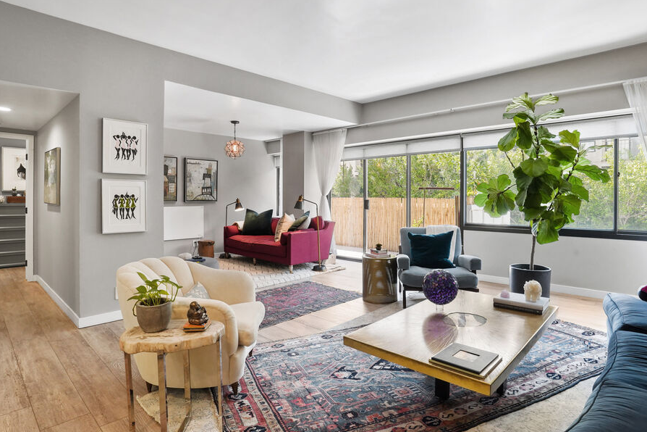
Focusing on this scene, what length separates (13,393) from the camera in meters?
2.44

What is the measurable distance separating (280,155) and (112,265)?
16.6 feet

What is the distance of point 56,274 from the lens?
14.2 ft

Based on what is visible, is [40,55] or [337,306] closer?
[40,55]

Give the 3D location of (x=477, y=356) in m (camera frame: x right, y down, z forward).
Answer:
(0.77, 0.70, 1.90)

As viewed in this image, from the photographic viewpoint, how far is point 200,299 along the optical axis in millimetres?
2150

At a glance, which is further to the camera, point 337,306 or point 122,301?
point 337,306

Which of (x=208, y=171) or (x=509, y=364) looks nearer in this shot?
(x=509, y=364)

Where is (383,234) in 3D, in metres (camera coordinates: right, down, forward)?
(1.08, 0.32, 6.76)

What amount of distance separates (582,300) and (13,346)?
572 centimetres

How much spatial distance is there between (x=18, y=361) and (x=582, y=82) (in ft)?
19.3

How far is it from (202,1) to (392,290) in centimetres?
338

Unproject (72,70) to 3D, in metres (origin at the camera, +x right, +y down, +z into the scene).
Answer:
(-2.25, -1.30, 3.33)

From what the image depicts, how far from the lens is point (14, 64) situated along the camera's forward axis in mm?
3036

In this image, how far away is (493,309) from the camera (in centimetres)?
276

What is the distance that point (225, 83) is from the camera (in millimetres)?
4444

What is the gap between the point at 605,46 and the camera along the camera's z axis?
12.5 ft

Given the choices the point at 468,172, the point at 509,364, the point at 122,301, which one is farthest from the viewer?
the point at 468,172

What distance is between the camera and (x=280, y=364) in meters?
2.77

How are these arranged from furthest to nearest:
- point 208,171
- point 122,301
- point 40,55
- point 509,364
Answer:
1. point 208,171
2. point 40,55
3. point 122,301
4. point 509,364

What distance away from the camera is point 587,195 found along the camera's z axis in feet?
11.1

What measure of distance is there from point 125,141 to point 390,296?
321 centimetres

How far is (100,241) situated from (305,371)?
2.34 meters
